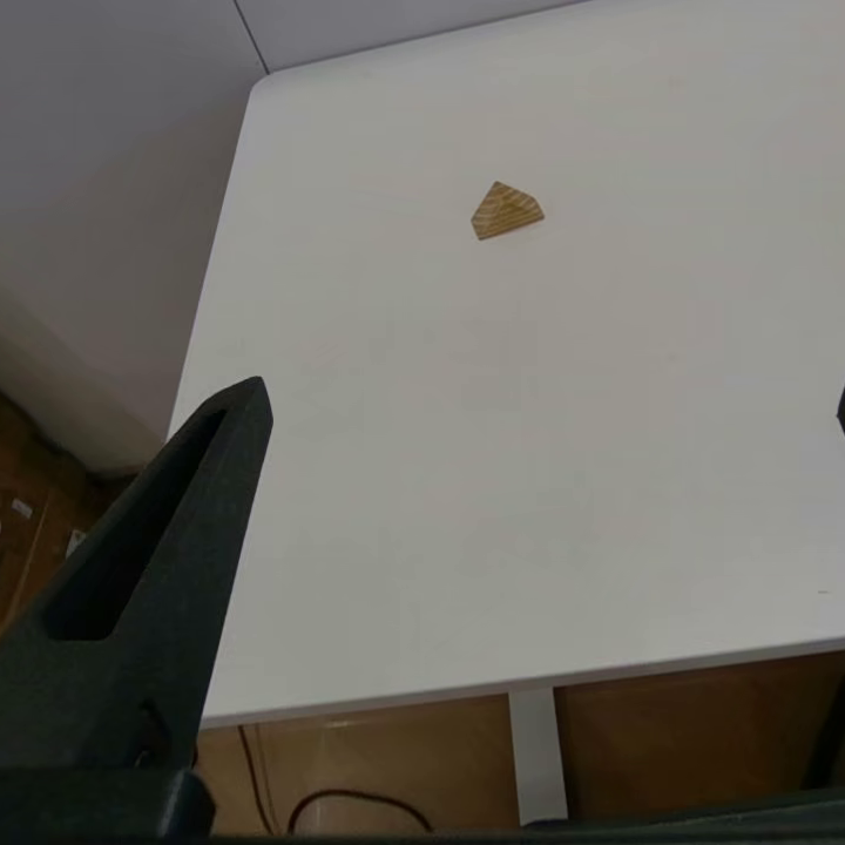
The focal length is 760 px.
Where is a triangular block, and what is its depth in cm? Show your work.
Position in the image: (506, 213)
Edges: (471, 217), (531, 196)
Apparent size = √((531 − 471)² + (217 − 196)²) = 64 px
True size ≈ 4.4 cm
Depth = focal length × true size ÷ apparent size = 760 × 4.4 ÷ 64 = 52.3 cm
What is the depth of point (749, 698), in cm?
98.8
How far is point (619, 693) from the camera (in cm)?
102.2
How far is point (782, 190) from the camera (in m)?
0.50
